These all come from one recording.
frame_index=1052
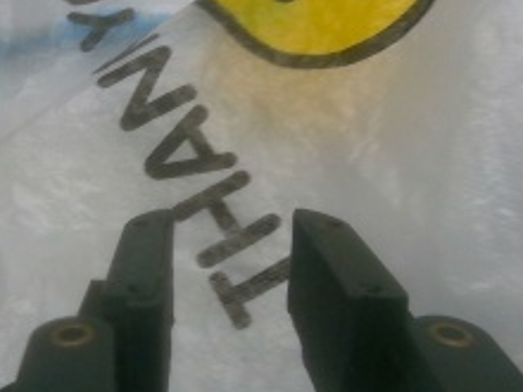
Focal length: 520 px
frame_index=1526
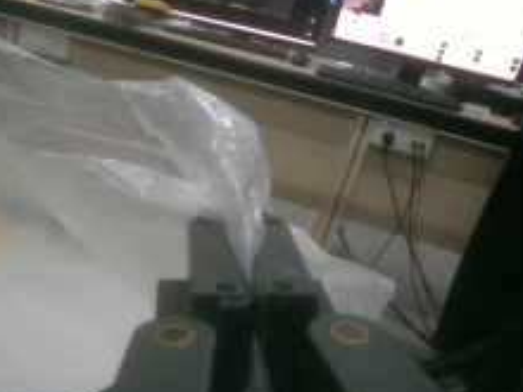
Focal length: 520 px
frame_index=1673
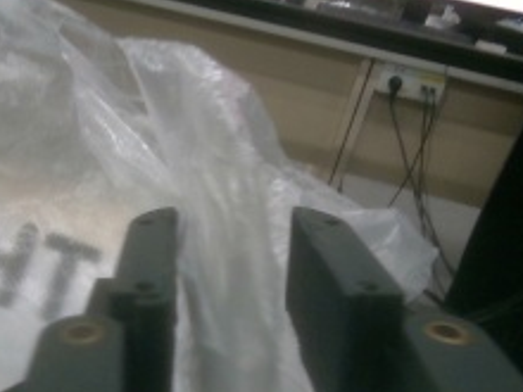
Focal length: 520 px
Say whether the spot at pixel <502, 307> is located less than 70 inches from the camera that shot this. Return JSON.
{"result": true}

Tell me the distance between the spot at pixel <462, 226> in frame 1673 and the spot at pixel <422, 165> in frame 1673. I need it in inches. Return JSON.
{"result_in": 8.3}

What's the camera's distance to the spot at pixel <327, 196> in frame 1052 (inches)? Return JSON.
{"result_in": 7.0}

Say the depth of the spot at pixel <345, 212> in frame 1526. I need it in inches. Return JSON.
{"result_in": 70.0}

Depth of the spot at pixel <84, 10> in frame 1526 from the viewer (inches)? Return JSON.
{"result_in": 63.5}

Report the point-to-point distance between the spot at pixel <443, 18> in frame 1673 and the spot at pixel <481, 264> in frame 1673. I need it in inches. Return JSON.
{"result_in": 33.1}

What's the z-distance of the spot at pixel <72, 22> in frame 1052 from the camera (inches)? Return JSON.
{"result_in": 9.2}

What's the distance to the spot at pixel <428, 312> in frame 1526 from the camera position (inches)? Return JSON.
{"result_in": 67.4}

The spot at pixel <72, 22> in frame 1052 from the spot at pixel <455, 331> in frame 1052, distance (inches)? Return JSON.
{"result_in": 8.6}

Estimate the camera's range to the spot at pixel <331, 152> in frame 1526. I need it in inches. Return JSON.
{"result_in": 68.2}

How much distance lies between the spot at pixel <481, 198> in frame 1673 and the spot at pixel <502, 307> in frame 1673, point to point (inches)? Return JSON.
{"result_in": 17.6}

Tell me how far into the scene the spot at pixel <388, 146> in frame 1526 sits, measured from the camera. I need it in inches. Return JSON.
{"result_in": 65.4}

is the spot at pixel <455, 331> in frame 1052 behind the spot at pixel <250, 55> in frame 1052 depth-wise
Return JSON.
{"result": false}

